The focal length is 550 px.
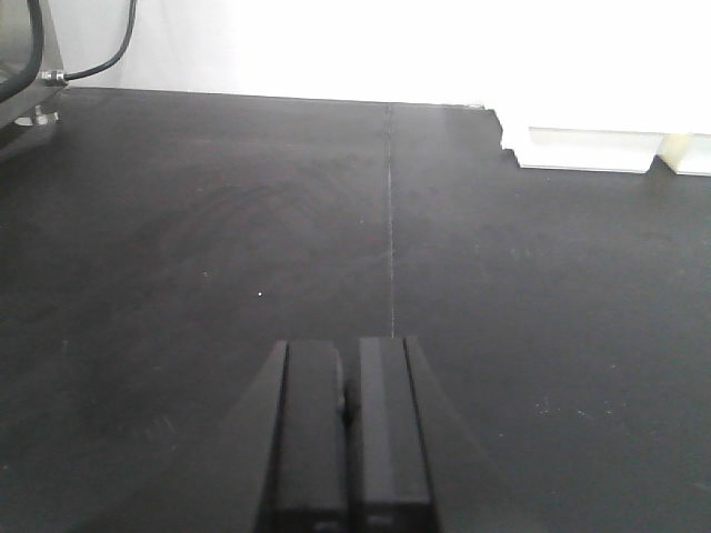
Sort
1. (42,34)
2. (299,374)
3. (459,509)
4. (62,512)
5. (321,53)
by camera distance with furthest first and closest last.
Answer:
(321,53), (42,34), (62,512), (299,374), (459,509)

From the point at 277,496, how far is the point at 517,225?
0.434 meters

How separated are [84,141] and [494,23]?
51.2cm

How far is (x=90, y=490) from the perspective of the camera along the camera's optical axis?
0.841ft

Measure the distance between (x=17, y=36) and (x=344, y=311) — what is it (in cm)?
48.6

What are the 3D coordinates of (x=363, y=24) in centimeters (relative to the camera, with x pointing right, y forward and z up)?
(2.5, 70.9, 28.2)

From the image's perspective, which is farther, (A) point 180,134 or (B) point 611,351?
(A) point 180,134

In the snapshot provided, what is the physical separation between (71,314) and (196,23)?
0.494 m

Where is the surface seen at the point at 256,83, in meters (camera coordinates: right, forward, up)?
(-0.122, 0.759, 0.221)

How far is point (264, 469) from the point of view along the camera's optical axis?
73mm

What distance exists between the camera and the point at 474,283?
401 mm

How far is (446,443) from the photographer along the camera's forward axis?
8.1 cm

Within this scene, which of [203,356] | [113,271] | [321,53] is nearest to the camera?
[203,356]

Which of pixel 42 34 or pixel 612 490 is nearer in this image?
pixel 612 490

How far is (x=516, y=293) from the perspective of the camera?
0.392 metres

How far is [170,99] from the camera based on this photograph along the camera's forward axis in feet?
2.418

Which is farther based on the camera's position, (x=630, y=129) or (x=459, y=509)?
(x=630, y=129)

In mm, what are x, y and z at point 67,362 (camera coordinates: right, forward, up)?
(-163, 324, -70)

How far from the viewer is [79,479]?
0.856ft

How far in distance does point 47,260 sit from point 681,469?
0.425 metres

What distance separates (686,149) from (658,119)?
56 mm

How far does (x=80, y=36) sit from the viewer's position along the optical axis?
72.5 centimetres

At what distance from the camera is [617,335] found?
0.357 m
